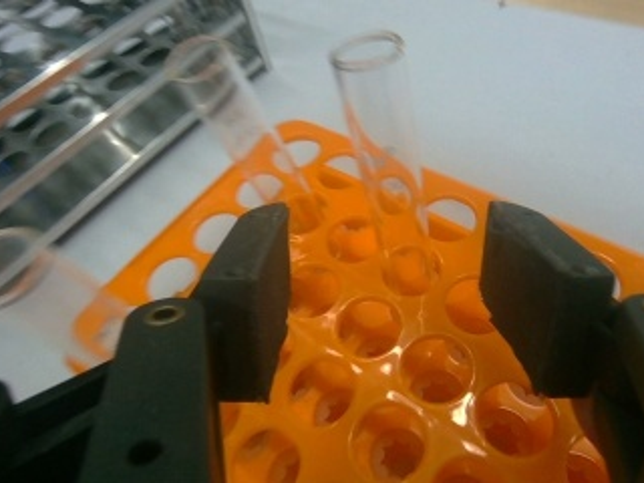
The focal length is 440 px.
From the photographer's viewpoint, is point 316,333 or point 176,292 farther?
point 176,292

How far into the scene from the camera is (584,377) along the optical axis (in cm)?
7.5

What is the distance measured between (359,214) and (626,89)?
0.181 meters

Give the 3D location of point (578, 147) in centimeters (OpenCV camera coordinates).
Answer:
(12.7, -4.6, 20.7)

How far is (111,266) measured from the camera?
228mm

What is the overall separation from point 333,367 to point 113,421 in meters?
0.075

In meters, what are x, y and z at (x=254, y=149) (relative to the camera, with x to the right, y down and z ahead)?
(-0.018, -0.025, 0.120)

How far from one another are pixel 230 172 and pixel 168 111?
0.368 ft

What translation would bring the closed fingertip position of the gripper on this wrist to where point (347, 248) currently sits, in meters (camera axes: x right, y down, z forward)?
(-0.009, -0.006, 0.035)

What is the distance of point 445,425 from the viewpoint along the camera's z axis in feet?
0.351

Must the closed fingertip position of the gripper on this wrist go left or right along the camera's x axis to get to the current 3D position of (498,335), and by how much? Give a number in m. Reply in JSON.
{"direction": "right", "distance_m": 0.031}

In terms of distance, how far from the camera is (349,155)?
169 mm

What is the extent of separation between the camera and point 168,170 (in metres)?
0.261

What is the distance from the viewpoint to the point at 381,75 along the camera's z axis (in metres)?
0.086

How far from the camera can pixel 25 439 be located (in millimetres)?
65

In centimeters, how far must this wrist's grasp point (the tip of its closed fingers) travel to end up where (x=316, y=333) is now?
3.2

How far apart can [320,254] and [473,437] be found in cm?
7.1

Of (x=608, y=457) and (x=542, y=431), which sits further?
(x=542, y=431)

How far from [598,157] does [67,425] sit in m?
0.227

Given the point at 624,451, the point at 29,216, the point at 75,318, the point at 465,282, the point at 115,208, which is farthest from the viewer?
the point at 115,208

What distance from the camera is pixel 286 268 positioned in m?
0.100

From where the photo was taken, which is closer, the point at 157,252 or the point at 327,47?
the point at 157,252

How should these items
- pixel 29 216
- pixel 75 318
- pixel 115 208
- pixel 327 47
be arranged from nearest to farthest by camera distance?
pixel 75 318 < pixel 29 216 < pixel 115 208 < pixel 327 47

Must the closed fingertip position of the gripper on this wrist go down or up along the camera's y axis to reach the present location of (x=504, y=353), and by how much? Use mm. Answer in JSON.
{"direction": "down", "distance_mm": 21}

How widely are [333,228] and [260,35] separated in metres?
0.187

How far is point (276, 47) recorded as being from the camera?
312 millimetres

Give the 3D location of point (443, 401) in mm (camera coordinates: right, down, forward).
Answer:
(32, 42, 112)
